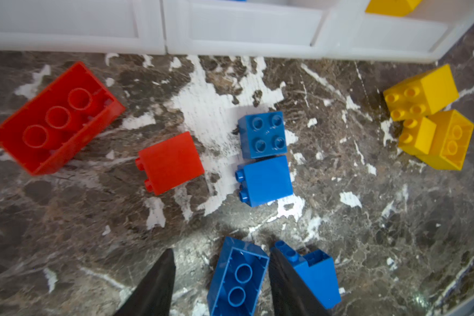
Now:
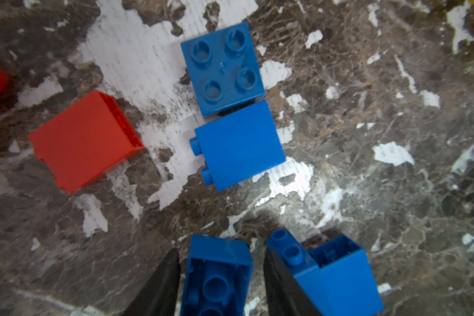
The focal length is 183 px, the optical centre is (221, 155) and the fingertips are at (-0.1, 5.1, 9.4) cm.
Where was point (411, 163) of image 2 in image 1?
[360, 207]
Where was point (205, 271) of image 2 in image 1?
[238, 260]
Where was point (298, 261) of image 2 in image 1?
[294, 259]
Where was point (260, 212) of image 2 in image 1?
[269, 226]
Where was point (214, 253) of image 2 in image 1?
[247, 248]
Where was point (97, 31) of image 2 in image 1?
[186, 91]
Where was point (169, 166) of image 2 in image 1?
[216, 186]
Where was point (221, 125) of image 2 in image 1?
[260, 167]
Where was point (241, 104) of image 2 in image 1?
[272, 156]
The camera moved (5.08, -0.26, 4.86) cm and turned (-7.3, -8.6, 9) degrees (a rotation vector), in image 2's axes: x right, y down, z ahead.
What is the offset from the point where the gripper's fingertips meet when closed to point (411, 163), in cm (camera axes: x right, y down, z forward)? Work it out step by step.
In image 1: (360, 207)
Lens distortion: small
Without the rotation = (360, 207) rotated by (7.3, 8.6, -9) degrees = (411, 161)
Parallax in y = 161 - 163 = -2 px, too small to triangulate
Estimated depth ≈ 11.4 cm
Right of the camera ≈ 12.0 cm
Down from the camera ≈ 0.5 cm
Offset = (right, down, depth) - fingertips = (12.0, 0.5, 11.4) - (-0.1, 5.1, 9.4) = (12.1, -4.6, 2.0) cm
Would the fingertips close on that exact spot? no
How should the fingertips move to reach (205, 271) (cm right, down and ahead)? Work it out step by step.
In image 1: (238, 260)
Lens distortion: small
Without the rotation = (238, 260) rotated by (7.3, 8.6, -9) degrees = (278, 228)
Parallax in x = 278 - 205 = 73 px
Pixels from centre = 278 - 221 = 57 px
Depth = (focal length · move right - pixels from centre · move ahead) / parallax = (183 · 5.08 - 57 · 4.86) / 73 = (929.64 - 277.02) / 73 = 652.62 / 73 = 8.9 cm
Right of the camera ≈ -0.7 cm
Down from the camera ≈ 5.3 cm
Offset = (right, down, depth) - fingertips = (-0.7, 5.3, 8.9) - (-0.1, 5.1, 9.4) = (-0.6, 0.2, -0.5) cm
Would the fingertips close on that exact spot? yes
